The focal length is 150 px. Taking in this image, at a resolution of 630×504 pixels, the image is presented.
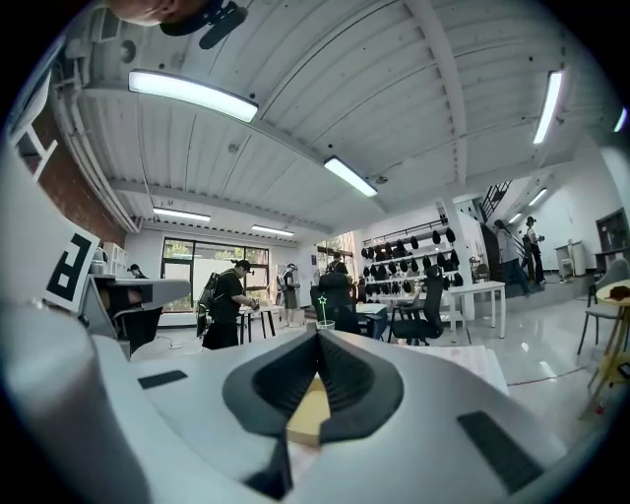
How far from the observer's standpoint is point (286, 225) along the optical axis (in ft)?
14.602

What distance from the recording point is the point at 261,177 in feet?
8.005

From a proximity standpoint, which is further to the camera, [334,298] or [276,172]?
[276,172]

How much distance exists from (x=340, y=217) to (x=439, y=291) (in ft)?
11.362

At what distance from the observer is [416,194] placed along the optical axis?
10.353 ft

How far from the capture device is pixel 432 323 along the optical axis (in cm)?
137.1

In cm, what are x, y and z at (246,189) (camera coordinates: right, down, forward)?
(-140.2, -133.4, 269.9)

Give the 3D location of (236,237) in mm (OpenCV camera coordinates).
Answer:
(-2814, -632, 4896)

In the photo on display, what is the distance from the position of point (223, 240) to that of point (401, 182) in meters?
5.561

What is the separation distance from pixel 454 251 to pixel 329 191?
2.755 metres

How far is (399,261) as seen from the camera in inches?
115.17

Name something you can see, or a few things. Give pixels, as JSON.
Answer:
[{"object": "container", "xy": [310, 410]}]

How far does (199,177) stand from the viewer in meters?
2.094

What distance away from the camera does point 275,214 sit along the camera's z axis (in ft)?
12.645

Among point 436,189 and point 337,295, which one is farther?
point 436,189

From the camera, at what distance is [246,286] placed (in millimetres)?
5181

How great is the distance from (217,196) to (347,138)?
278.7 cm

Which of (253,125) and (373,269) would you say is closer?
(253,125)
